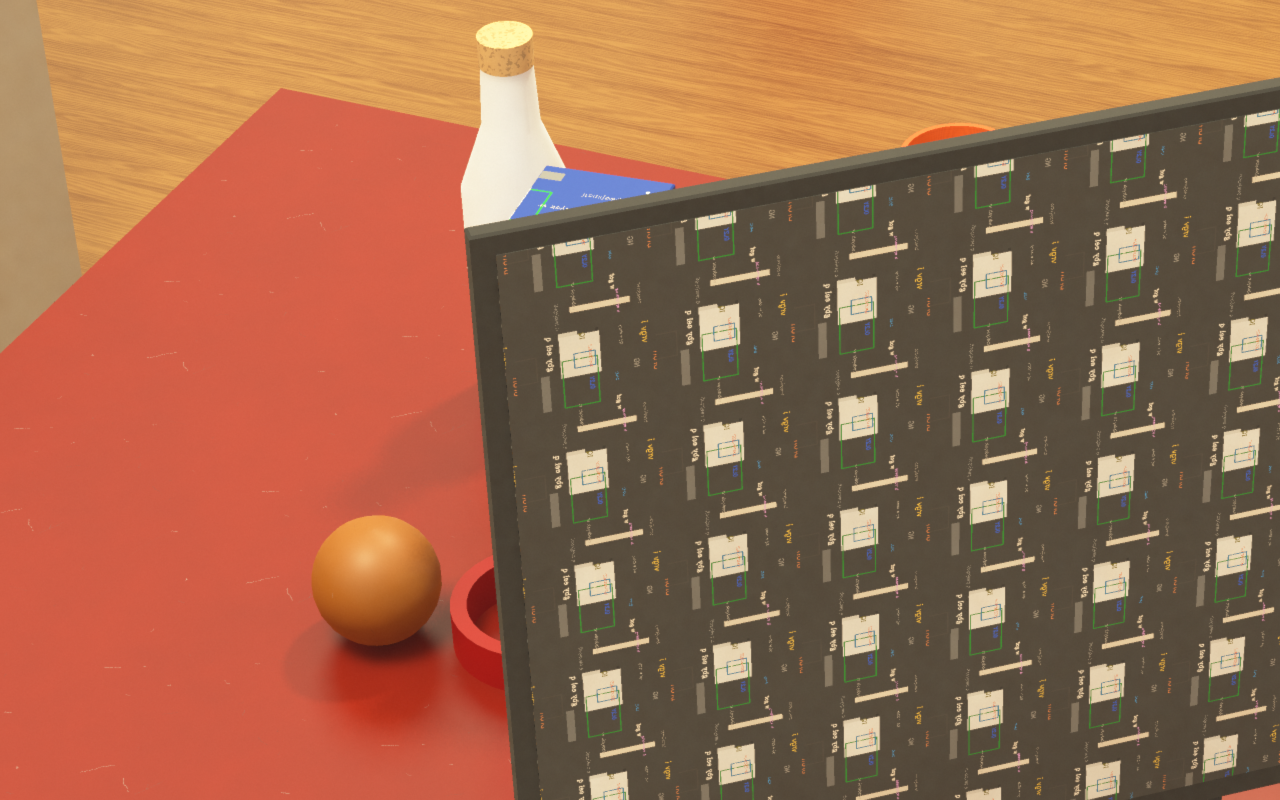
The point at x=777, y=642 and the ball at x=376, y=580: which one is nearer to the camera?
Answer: The point at x=777, y=642
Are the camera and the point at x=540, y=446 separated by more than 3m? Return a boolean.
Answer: False
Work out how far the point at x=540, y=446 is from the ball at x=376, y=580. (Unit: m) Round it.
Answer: 0.5m
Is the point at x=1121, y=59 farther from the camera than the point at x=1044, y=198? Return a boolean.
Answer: True
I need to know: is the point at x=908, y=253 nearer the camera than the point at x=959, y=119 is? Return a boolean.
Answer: True
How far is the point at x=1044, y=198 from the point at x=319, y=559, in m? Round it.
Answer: 0.6m
